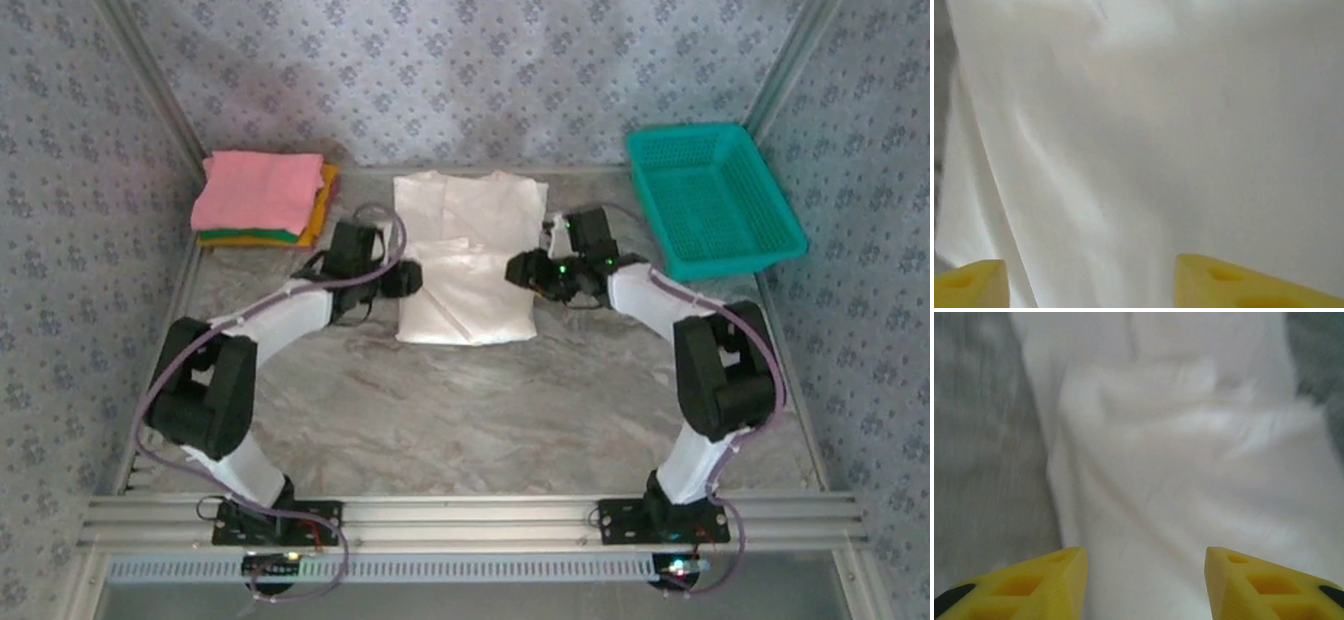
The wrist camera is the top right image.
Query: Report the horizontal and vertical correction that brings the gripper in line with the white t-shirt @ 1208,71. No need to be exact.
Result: right 0.05 m and up 0.01 m
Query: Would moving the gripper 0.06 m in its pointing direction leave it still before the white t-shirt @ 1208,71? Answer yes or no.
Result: yes
